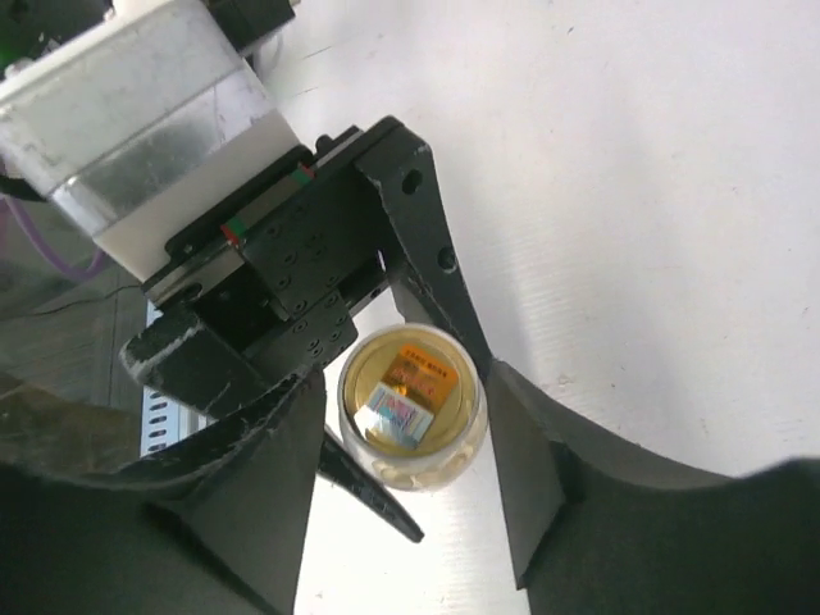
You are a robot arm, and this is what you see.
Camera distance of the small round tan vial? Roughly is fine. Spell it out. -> One hundred thirty-seven millimetres.
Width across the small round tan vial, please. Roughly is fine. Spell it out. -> Forty-one millimetres.
